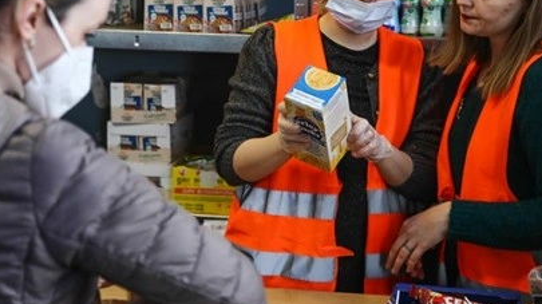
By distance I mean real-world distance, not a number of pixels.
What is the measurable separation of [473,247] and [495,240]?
119 millimetres

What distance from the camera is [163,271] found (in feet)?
3.81

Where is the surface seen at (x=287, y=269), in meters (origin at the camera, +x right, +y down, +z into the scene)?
(0.04, 0.26, 2.29)

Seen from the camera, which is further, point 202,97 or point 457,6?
point 202,97

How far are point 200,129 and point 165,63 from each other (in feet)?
0.85

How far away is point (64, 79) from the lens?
1.27 meters

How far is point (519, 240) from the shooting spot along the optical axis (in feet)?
6.78

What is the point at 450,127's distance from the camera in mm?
2267

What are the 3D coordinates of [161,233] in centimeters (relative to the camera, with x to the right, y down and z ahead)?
(-12, 9, 116)

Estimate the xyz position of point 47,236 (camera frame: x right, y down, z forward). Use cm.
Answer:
(-24, 9, 114)

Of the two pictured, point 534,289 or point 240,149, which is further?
point 240,149

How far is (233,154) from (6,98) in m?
1.12

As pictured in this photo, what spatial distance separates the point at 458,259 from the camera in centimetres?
225

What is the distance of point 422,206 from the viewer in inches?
92.7

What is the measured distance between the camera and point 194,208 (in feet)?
10.0

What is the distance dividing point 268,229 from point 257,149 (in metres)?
0.20

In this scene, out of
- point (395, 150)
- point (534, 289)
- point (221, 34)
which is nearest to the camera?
point (534, 289)

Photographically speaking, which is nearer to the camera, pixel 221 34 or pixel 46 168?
pixel 46 168

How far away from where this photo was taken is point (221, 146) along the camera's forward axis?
2302mm

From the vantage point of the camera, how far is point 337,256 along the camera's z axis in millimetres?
2276

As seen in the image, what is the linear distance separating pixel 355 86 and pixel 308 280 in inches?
17.3

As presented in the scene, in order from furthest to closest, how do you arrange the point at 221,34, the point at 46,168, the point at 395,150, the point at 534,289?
the point at 221,34 > the point at 395,150 > the point at 534,289 > the point at 46,168

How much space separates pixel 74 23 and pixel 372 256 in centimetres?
121
